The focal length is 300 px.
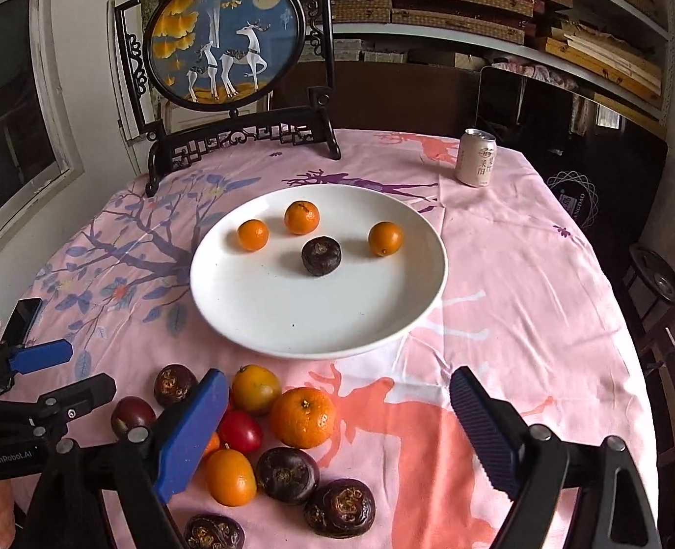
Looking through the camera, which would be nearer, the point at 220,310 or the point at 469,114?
the point at 220,310

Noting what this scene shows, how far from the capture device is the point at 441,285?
253 mm

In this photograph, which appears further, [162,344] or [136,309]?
[136,309]

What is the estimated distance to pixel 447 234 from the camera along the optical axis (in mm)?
354

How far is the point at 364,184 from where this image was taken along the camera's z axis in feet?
1.486

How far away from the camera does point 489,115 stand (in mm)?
914

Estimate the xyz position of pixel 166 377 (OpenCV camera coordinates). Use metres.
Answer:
(-0.141, 0.082, 0.208)

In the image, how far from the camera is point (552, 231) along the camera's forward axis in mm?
347

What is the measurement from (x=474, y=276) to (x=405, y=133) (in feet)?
1.599

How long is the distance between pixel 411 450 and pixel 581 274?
0.995 feet

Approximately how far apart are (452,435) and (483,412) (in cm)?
13.5

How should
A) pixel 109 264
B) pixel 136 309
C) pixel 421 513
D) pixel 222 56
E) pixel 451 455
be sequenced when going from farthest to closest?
pixel 222 56 → pixel 109 264 → pixel 136 309 → pixel 451 455 → pixel 421 513

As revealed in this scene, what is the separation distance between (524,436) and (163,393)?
0.239m

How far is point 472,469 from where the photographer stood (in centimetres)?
16.4

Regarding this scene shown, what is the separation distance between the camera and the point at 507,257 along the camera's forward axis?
1.057ft

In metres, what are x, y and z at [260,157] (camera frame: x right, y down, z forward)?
(-0.153, -0.236, 0.562)

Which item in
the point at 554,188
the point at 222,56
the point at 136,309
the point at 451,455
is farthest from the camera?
the point at 554,188

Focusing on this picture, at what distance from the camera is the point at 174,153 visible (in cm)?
52.8

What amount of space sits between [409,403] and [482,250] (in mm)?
212

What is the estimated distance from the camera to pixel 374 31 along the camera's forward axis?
2.953 ft

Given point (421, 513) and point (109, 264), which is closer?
point (421, 513)

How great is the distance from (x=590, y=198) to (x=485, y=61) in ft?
2.371

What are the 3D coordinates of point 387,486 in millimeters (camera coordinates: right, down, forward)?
(33, 142, 165)
